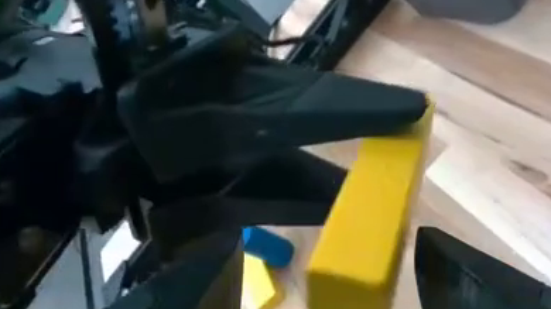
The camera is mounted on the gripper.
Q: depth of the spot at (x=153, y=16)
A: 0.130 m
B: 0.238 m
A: A
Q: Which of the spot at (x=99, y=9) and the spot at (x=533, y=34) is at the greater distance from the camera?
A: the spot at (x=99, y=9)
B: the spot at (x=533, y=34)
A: B
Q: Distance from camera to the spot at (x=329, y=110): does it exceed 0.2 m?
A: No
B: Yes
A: A
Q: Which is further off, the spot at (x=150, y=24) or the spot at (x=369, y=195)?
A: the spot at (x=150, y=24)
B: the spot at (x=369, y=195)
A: A
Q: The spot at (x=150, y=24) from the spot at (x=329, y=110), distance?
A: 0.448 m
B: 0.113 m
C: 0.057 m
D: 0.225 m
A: C
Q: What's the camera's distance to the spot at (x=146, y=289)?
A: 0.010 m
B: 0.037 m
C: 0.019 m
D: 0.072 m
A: D
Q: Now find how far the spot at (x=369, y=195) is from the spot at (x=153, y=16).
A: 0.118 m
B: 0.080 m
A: B
